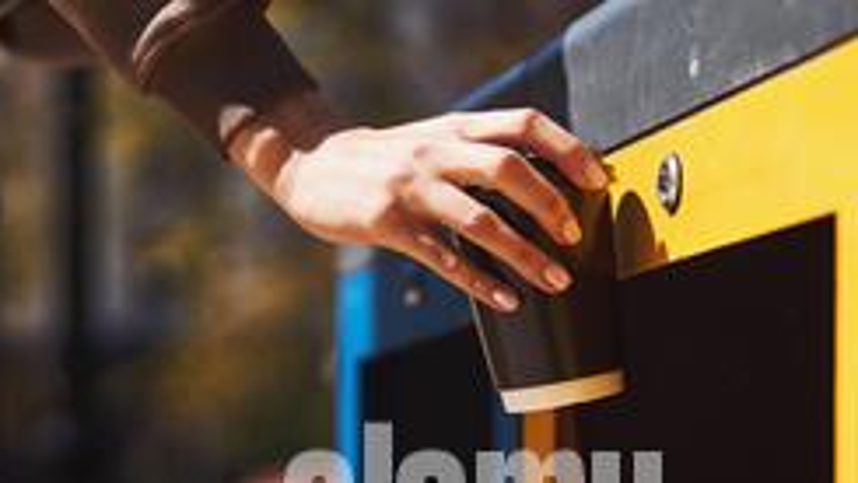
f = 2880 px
- the point at [754, 43] / the black paper coffee cup @ [548, 320] distance (cm): 17
- the point at [723, 435] to the point at [544, 460] straight line (cm): 10
- the black paper coffee cup range from camera (cm): 145
- measured depth of the point at [723, 435] (cm): 153
